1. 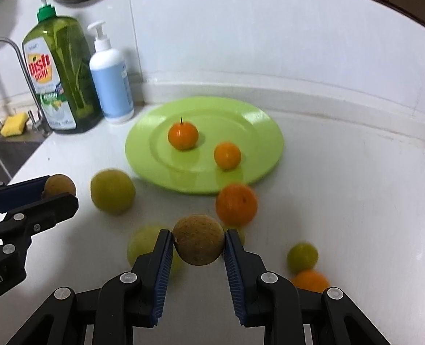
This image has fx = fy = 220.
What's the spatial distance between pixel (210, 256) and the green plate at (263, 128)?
approximately 25.1 centimetres
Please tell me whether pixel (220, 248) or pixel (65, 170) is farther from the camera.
pixel (65, 170)
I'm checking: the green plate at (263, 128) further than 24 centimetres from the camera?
yes
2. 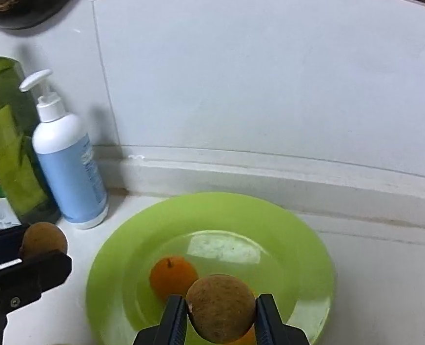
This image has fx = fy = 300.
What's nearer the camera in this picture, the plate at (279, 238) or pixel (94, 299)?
pixel (94, 299)
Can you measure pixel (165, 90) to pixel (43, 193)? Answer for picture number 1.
approximately 32.3 centimetres
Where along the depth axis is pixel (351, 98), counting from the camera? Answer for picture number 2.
approximately 26.6 centimetres
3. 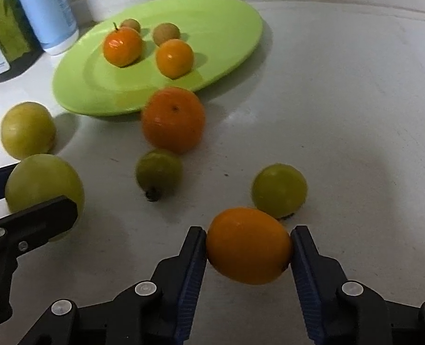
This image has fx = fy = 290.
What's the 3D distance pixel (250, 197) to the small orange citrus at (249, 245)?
approximately 6.6 centimetres
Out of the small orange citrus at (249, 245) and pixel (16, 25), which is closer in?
the small orange citrus at (249, 245)
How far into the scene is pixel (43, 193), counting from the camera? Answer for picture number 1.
approximately 12.5 centimetres
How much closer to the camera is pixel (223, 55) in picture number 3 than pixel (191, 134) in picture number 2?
10.4 centimetres
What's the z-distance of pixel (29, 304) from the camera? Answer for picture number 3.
approximately 14.8 centimetres
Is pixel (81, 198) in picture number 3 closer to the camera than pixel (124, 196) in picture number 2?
yes
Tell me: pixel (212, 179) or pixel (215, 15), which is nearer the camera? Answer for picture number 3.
pixel (212, 179)
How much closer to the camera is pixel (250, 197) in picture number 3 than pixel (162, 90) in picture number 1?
23.2 centimetres
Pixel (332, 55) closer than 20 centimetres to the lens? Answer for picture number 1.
no
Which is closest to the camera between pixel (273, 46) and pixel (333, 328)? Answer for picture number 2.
pixel (333, 328)
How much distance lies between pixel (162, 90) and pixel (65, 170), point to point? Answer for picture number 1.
approximately 22.9 centimetres
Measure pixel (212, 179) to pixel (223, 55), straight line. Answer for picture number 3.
approximately 11.5 centimetres
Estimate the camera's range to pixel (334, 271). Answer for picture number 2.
approximately 26.2 centimetres
